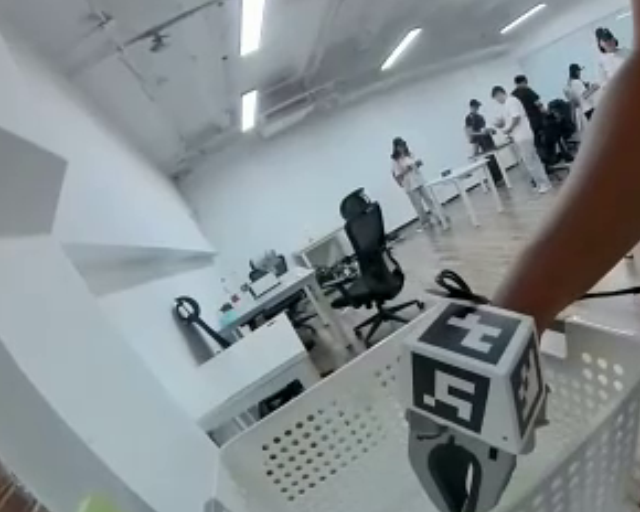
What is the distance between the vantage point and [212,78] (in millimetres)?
3457

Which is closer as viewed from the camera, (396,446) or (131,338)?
(396,446)

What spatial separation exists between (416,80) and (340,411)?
569.1 cm

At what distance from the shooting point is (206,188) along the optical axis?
463.6 cm

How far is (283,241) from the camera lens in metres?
4.595

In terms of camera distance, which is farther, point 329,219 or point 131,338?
point 329,219

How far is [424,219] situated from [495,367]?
15.555ft

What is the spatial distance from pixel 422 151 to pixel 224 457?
16.951ft

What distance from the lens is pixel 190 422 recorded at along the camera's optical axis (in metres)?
0.822

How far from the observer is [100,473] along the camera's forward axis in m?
0.437

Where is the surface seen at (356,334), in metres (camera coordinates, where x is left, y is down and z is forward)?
(-0.320, 0.676, 2.839)

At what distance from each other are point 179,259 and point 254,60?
7.639ft

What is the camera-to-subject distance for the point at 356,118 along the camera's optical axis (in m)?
4.884

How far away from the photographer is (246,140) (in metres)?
4.760

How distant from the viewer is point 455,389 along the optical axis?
175 mm

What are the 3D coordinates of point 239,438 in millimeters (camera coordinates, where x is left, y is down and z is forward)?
(90, 189, 311)

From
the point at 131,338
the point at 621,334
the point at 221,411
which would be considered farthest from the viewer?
the point at 131,338

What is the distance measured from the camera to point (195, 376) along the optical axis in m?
1.493

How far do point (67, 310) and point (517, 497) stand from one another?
85.6cm

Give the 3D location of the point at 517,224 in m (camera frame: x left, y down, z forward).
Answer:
(-2.118, -0.445, 3.386)

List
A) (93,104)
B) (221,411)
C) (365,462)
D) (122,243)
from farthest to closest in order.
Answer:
(93,104), (122,243), (221,411), (365,462)

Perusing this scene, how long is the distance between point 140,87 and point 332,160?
2634mm

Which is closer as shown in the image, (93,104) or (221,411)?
(221,411)
